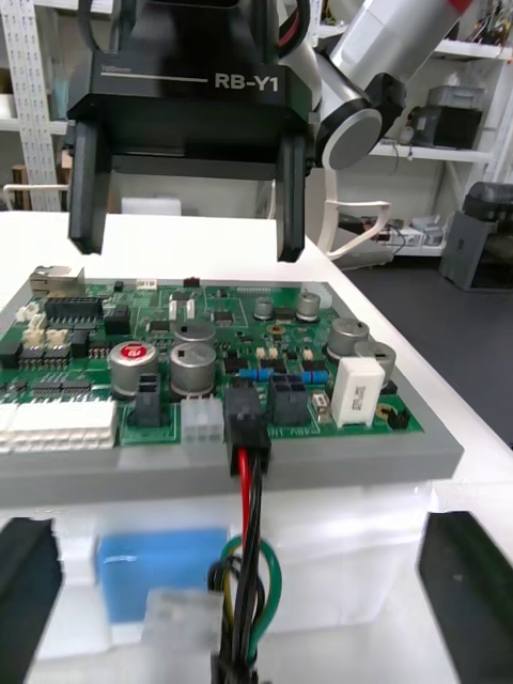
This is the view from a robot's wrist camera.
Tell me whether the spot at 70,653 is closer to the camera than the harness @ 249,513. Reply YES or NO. NO
